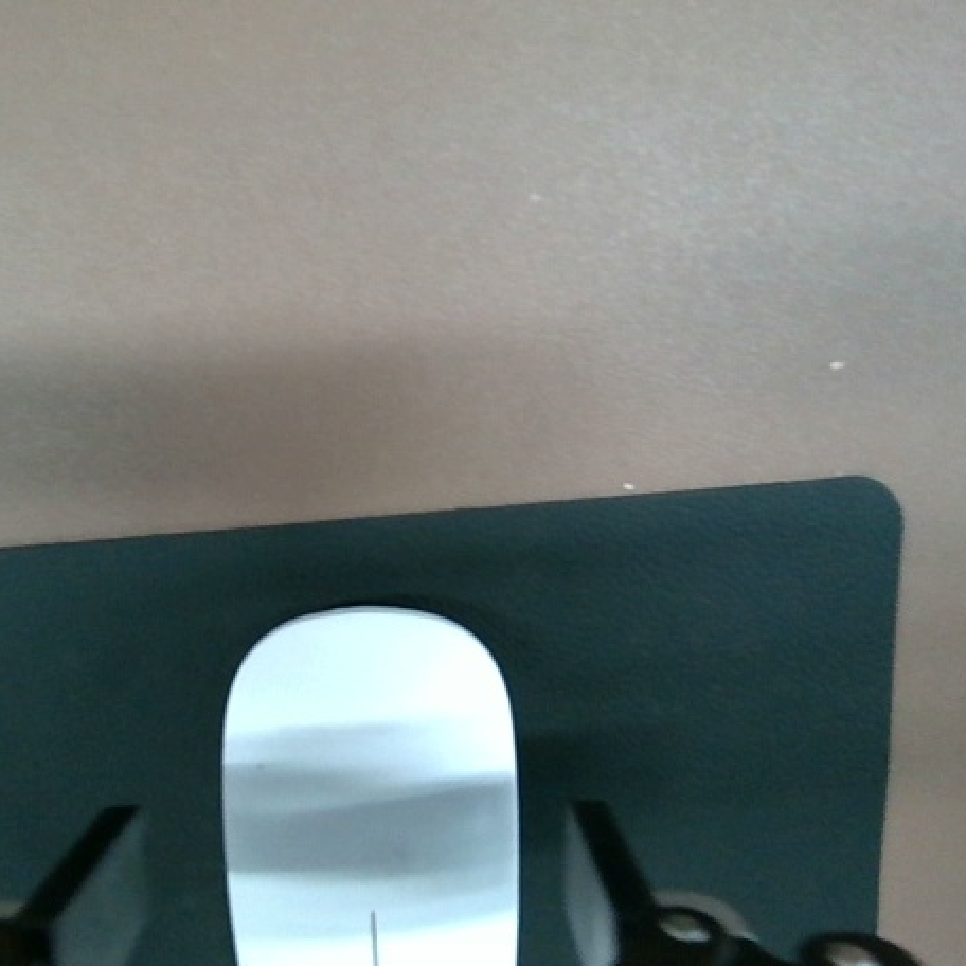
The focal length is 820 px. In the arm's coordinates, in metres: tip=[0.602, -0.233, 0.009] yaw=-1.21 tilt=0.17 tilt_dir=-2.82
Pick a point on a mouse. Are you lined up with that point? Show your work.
Mouse: pixel (369, 746)
Going straight down, the gripper lands at: (359, 828)
Error right in the image ≈ 0.002 m
Error up in the image ≈ 0.020 m
Image right, in the arm's axes = (cos(yaw), sin(yaw)) = (cos(-1.21), sin(-1.21)) = (0.353, -0.936)
Image up, in the arm's axes = (-sin(yaw), cos(yaw)) = (0.936, 0.353)
Move = error right × image right + error up × image up = 0.002 × (0.353, -0.936) + 0.020 × (0.936, 0.353) = (0.019, 0.005) m
Goal = tip + move = (0.602, -0.233) + (0.019, 0.005) = (0.621, -0.228) m
Length of the move = √(0.019² + 0.005²) = 0.01965 m
Lined up (within 0.02 m)? 0.01965 < 0.02, so yes
